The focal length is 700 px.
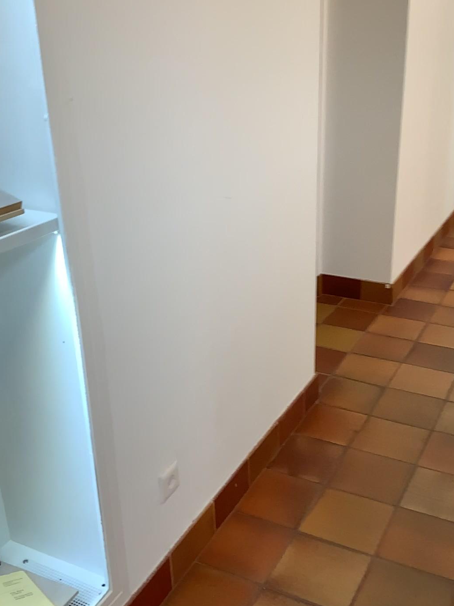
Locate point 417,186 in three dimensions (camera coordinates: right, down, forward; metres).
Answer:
(1.12, -0.68, 4.08)

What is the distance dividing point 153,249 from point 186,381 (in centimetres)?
44

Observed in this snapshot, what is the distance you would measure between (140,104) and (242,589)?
135 centimetres

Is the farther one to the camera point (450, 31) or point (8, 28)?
point (450, 31)

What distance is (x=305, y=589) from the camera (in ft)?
6.54

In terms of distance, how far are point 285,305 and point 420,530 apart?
2.84 feet

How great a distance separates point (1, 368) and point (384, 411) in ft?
5.36

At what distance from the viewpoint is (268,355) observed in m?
2.46

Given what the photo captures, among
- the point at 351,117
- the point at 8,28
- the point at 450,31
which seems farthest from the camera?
the point at 450,31

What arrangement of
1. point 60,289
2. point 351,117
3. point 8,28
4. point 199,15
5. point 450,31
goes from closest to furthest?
point 8,28 < point 60,289 < point 199,15 < point 351,117 < point 450,31

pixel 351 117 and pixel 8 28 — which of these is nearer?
pixel 8 28

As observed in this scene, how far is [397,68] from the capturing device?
3375 mm

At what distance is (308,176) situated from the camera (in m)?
2.36

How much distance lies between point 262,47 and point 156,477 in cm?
126

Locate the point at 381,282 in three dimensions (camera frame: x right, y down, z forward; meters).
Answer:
(0.87, -0.12, 3.93)

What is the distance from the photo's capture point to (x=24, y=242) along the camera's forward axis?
4.72 ft

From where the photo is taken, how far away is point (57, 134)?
136cm

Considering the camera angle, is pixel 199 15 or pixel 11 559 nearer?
pixel 199 15

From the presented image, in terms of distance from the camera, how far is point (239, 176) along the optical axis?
6.69 ft

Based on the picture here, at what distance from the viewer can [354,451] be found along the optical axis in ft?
8.51

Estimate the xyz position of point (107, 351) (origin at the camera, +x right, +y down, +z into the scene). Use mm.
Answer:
(-272, 111, 1610)

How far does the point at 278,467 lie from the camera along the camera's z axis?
253 centimetres

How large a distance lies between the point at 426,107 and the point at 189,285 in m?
2.66
